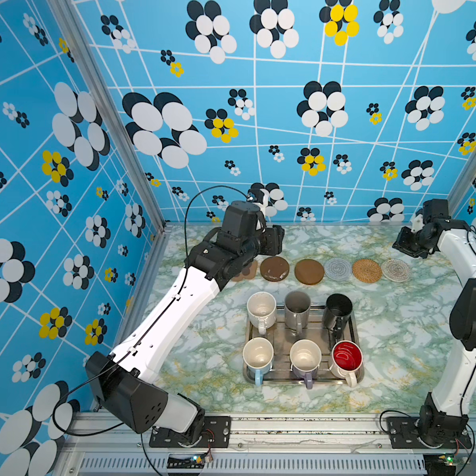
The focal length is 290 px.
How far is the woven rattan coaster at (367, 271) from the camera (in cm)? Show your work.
Edge pixels: (352, 271), (382, 271)
True size ≈ 10.6 cm
Apparent size = 382 - 352 = 30 px
Depth = focal length * true size / apparent size = 290 * 10.6 / 30 = 102.5 cm
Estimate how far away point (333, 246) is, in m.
1.157
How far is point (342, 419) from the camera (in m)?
0.780
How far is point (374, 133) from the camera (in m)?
0.969
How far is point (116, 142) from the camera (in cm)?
93.8
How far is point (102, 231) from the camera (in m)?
0.896
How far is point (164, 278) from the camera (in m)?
1.063
